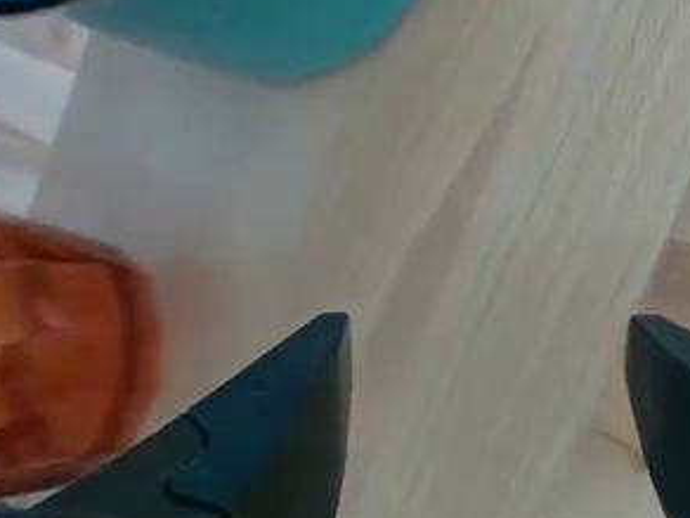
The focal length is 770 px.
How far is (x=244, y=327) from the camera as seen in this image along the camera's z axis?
0.769 ft

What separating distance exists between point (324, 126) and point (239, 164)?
3.1 centimetres

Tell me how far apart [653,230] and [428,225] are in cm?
5.9

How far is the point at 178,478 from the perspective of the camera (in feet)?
0.210

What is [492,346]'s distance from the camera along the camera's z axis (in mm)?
198

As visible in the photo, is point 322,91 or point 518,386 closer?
point 518,386

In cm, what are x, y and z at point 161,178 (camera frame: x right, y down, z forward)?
(-5.7, -2.6, 25.0)

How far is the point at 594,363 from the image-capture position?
0.606 feet

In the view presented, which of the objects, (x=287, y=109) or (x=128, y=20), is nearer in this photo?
(x=128, y=20)

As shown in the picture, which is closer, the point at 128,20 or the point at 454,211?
the point at 128,20

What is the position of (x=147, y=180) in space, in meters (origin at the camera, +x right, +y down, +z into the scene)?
(-0.062, -0.025, 0.252)

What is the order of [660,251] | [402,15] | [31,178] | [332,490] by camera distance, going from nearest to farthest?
1. [332,490]
2. [660,251]
3. [402,15]
4. [31,178]

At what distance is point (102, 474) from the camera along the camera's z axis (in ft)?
0.216

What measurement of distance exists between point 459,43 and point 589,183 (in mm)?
52

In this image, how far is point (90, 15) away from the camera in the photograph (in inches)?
5.81

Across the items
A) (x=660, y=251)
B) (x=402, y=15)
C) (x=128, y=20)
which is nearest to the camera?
(x=128, y=20)

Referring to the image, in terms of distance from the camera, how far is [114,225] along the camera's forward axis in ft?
0.848

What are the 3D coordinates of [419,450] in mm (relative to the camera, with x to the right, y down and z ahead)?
(20, 51, 206)

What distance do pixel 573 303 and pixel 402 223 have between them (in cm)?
5.1

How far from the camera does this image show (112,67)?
0.849ft

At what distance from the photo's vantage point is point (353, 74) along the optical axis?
0.717 ft

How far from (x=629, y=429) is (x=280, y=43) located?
0.233 m

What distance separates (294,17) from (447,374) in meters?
0.098
